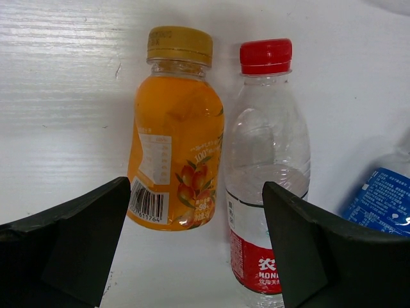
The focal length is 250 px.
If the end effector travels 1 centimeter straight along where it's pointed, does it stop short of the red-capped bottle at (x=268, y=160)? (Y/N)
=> Y
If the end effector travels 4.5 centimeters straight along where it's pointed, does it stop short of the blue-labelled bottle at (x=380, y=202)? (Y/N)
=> N
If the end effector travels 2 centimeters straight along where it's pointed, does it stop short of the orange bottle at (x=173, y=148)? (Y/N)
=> N
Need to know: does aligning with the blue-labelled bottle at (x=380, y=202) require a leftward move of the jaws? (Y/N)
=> N
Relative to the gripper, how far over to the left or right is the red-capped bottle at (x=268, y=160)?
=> right 5 centimeters
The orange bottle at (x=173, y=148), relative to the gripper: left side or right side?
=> left
